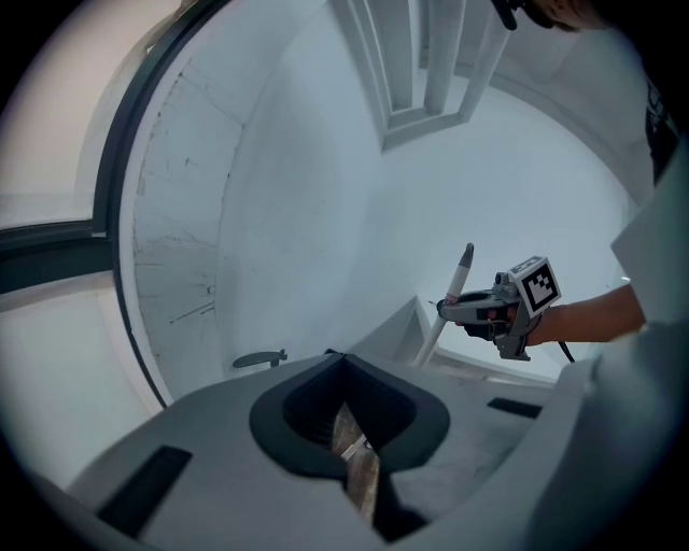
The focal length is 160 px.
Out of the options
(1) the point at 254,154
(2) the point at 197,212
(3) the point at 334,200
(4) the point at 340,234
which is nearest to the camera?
(2) the point at 197,212

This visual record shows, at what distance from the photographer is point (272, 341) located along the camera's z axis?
0.454m

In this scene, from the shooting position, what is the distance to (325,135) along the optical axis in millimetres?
364

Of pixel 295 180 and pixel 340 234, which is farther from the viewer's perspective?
pixel 340 234

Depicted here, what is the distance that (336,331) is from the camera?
1170 millimetres

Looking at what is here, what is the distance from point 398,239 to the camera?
971 mm

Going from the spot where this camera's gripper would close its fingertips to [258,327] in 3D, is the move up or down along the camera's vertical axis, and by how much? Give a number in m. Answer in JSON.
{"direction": "down", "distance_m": 0.077}

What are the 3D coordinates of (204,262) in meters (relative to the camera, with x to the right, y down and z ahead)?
(-0.177, -0.018, 0.169)

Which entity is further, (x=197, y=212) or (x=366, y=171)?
(x=366, y=171)

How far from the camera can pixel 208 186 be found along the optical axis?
0.463ft

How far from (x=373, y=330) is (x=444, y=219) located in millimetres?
869

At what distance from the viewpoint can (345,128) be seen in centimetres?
43.5

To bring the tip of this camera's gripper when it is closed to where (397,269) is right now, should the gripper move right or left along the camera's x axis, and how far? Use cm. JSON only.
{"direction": "right", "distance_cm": 33.3}

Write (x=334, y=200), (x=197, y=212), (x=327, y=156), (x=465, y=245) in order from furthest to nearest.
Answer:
(x=465, y=245) > (x=334, y=200) > (x=327, y=156) > (x=197, y=212)

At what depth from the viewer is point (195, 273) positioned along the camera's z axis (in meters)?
0.160

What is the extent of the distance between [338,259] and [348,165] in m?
0.425

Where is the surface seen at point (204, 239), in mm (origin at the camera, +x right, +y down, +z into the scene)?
(-170, -45, 160)

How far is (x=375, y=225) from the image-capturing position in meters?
1.000

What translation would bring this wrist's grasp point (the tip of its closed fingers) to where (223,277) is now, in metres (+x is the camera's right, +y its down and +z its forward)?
(-0.217, -0.052, 0.136)

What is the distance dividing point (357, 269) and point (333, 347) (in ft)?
2.070

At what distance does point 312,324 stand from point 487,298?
2.169 ft

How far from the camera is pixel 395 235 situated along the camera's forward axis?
973mm

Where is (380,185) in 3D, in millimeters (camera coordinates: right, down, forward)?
(235, -582, 952)

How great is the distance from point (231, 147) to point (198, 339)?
0.857 feet

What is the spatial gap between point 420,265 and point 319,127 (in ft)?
2.896

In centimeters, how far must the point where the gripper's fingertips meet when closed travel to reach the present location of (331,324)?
96.4

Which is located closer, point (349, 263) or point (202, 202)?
point (202, 202)
